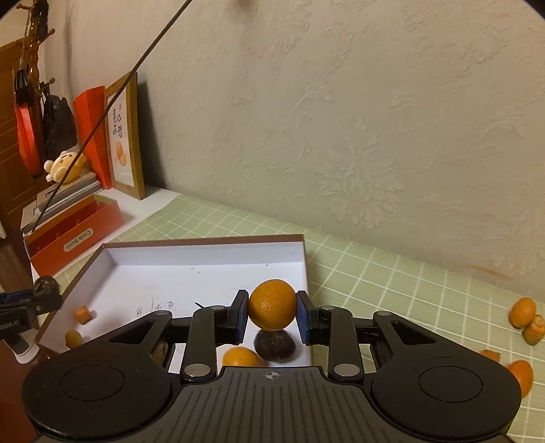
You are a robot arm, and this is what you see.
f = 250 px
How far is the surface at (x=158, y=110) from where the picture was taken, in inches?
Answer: 21.1 in
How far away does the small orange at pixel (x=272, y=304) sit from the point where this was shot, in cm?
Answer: 12.2 cm
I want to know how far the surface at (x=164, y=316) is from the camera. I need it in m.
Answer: 0.087 m
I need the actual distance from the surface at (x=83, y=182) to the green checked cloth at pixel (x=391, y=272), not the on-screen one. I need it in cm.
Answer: 91.5 cm
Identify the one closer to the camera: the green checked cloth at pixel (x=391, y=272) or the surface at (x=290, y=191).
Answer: The green checked cloth at pixel (x=391, y=272)
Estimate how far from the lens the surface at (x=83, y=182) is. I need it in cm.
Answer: 68.9 cm
